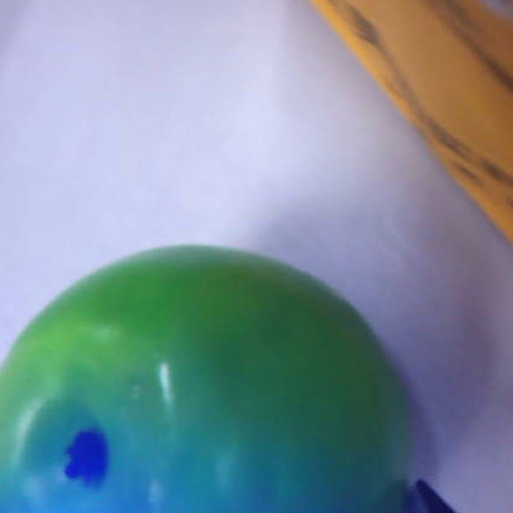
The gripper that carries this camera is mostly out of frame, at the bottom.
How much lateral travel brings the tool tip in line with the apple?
Right: 0.002 m.

